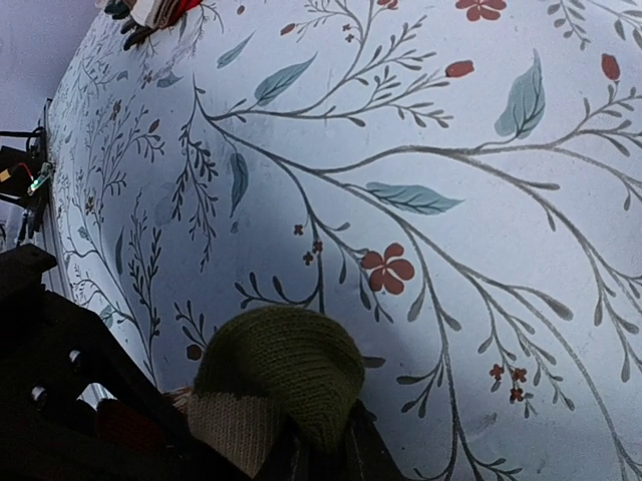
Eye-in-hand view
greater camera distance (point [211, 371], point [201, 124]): point [201, 124]
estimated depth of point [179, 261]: 14.6 centimeters
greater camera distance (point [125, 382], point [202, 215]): point [202, 215]
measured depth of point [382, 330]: 9.4 centimeters
